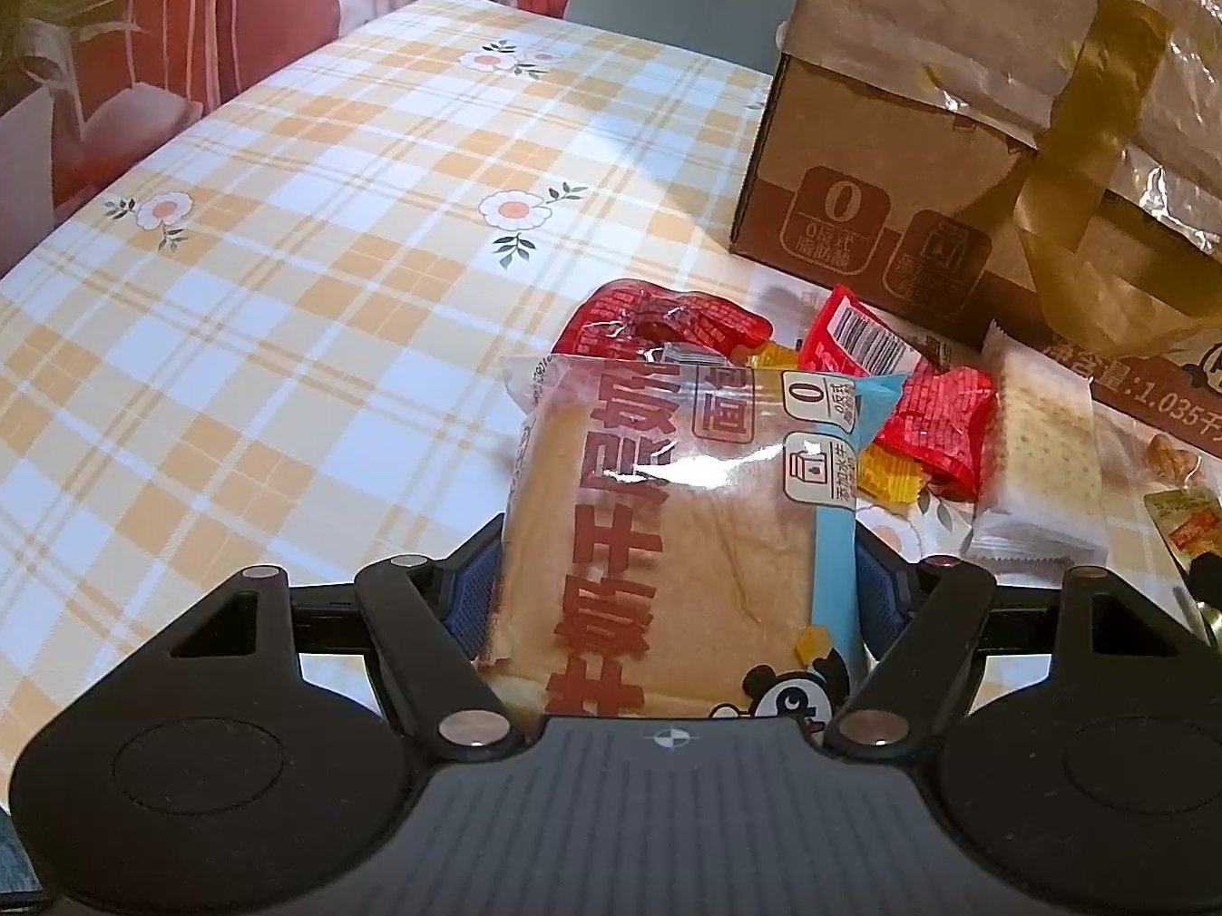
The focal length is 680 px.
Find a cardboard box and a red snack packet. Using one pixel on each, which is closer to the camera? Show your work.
Cardboard box: pixel (1179, 193), depth ≈ 19.4 cm
Red snack packet: pixel (625, 320), depth ≈ 23.2 cm
Comparison: 19.4 < 23.2
Closer to the camera: cardboard box
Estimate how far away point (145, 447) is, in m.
0.165
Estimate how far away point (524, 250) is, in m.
0.263
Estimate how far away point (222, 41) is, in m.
0.329
